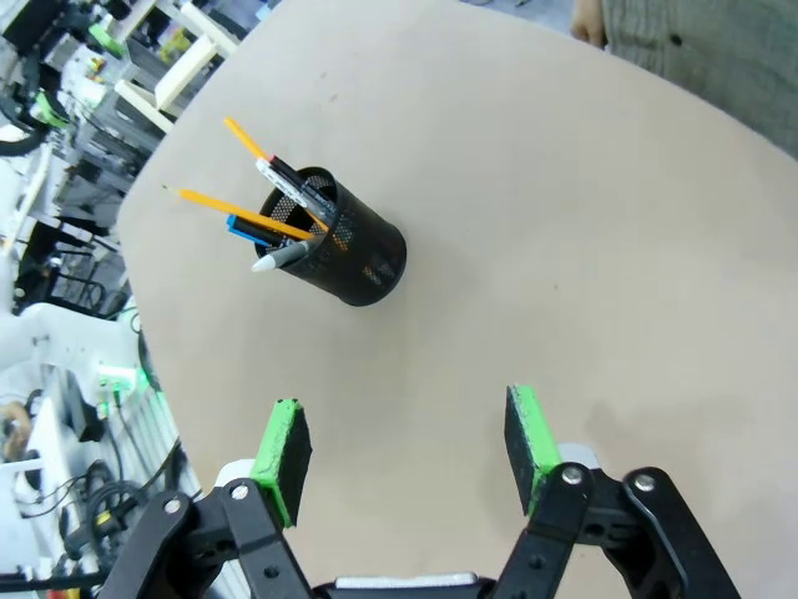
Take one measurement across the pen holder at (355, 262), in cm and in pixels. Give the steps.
Actual size ≈ 12.3 cm
Edges: (272, 193), (390, 290)
Size in pixels = √((390 − 272)² + (290 − 193)²) = 153 px
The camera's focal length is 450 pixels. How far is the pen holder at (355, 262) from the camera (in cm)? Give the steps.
Depth = focal length × actual size ÷ size in pixels = 450 × 12.3 ÷ 153 = 36.2 cm
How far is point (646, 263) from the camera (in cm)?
28.0
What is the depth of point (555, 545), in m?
0.082
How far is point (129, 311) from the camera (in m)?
0.833
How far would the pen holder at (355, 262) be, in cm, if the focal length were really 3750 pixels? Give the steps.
Depth = focal length × actual size ÷ size in pixels = 3750 × 12.3 ÷ 153 = 301.5 cm
